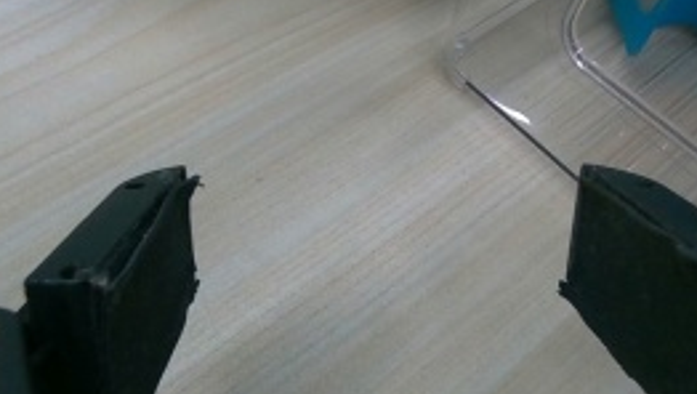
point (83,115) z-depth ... 160 mm.
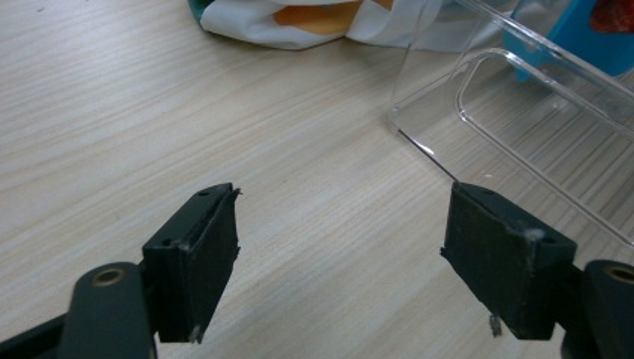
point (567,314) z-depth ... 65 mm.
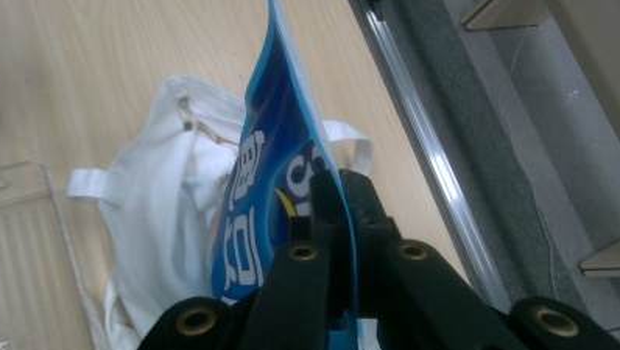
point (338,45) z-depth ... 491 mm.
